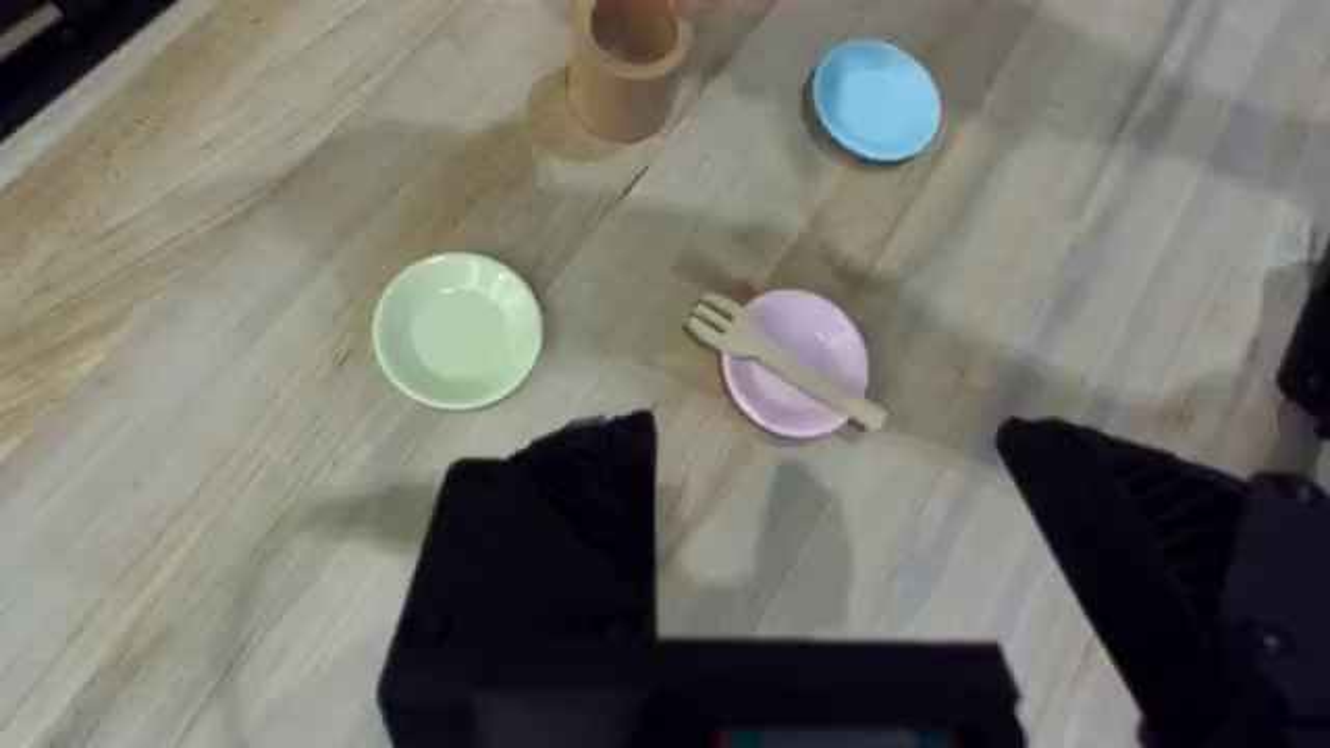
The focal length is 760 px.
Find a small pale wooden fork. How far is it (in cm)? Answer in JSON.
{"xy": [786, 364], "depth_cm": 38.5}
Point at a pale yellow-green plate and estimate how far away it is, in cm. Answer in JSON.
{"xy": [460, 329], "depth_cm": 37.2}
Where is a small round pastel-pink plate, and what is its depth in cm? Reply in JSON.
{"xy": [817, 329], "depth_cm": 40.3}
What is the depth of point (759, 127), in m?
0.436
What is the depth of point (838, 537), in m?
0.386
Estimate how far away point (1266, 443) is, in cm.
44.9
